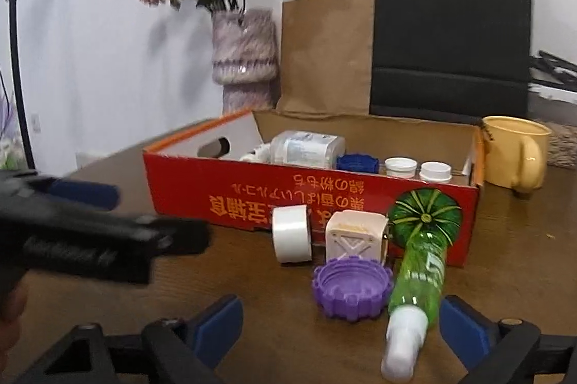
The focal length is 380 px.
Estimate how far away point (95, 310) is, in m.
0.241
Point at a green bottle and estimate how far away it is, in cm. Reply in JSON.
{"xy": [422, 267], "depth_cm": 24.9}
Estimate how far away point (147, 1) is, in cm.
57.9
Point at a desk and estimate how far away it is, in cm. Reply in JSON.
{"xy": [573, 303], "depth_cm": 25.1}
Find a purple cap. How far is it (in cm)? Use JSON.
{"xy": [352, 287], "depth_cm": 24.8}
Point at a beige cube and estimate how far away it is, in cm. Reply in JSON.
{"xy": [356, 241], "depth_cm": 27.9}
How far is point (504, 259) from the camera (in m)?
0.311
